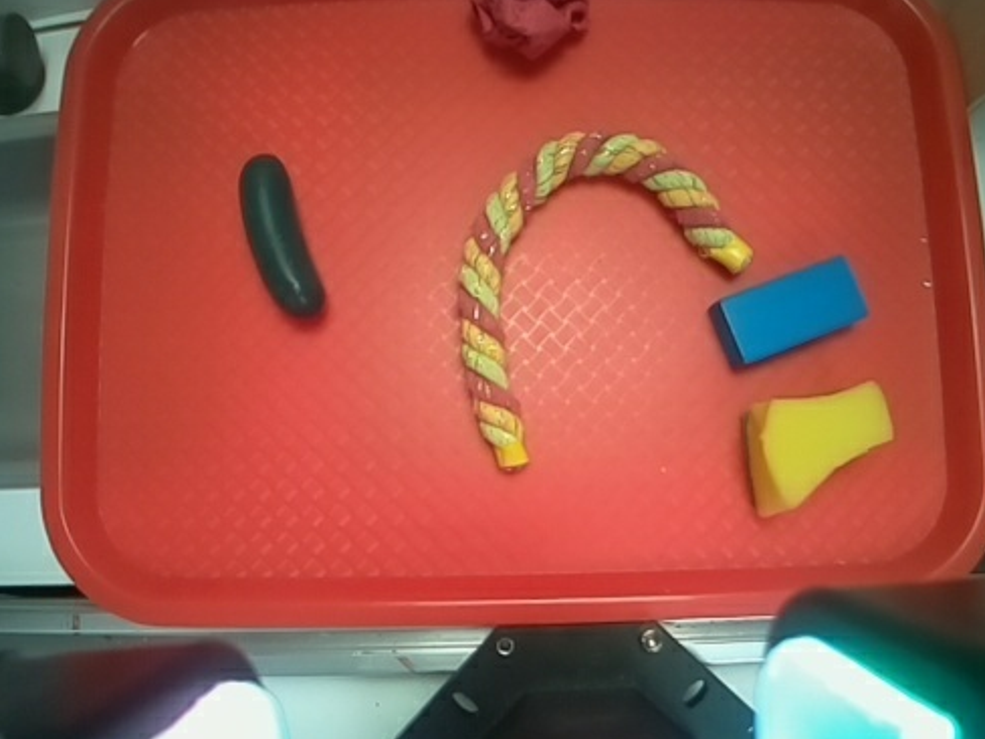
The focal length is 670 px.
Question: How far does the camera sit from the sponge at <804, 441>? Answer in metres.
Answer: The sponge at <804, 441> sits about 0.263 m away.

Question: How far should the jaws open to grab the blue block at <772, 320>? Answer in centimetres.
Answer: It's about 2.9 cm across.

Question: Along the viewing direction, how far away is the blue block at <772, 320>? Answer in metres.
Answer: Approximately 0.278 m.

